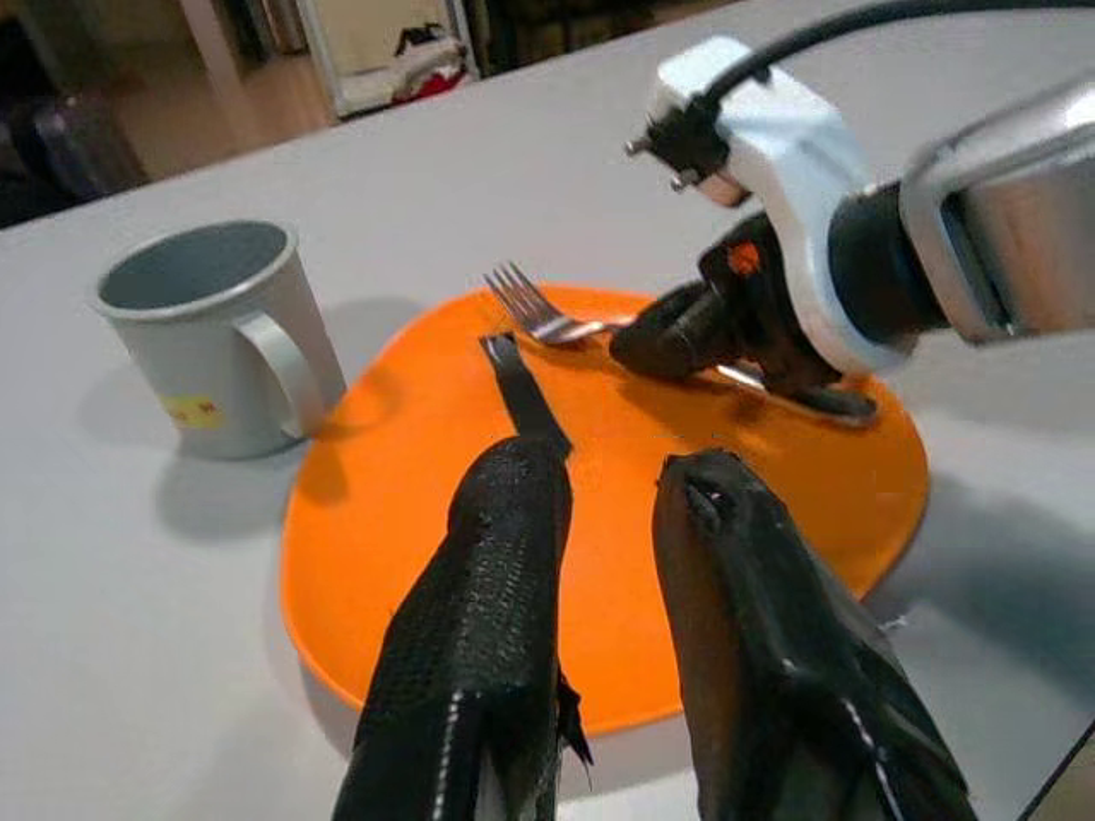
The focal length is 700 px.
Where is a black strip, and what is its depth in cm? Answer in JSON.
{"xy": [522, 397], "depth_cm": 30.0}
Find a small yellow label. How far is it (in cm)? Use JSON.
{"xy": [192, 411], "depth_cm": 28.0}
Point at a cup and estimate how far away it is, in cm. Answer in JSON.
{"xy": [211, 308], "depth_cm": 24.9}
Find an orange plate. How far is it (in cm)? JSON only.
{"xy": [382, 471], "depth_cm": 27.5}
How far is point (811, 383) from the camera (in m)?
0.23
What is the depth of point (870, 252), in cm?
18.3
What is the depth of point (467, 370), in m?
0.32
